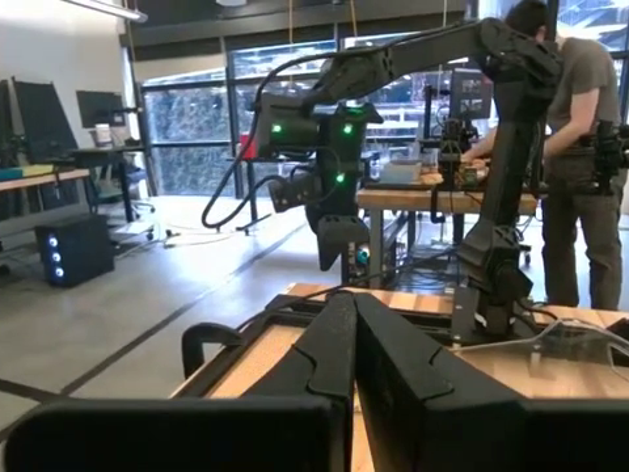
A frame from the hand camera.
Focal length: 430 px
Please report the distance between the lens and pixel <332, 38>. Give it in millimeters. 4438 millimeters
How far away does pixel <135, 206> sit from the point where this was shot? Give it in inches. 207.9 inches
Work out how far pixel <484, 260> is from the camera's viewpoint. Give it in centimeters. 59.1 centimeters
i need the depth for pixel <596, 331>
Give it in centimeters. 52.3 centimeters
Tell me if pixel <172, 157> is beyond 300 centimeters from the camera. yes
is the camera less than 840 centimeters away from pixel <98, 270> yes
